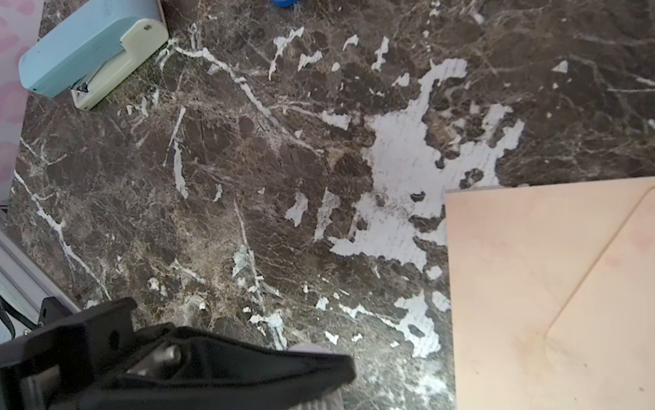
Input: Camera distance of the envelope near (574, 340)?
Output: The camera is 22.4 cm from the envelope near (574, 340).
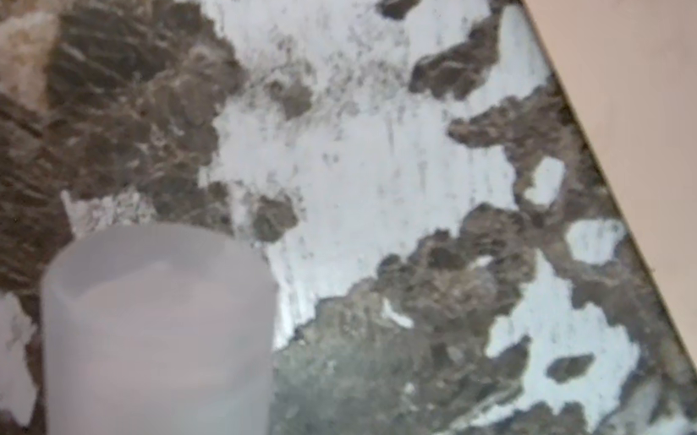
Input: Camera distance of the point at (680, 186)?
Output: The camera is 14.2 cm from the point at (680, 186).
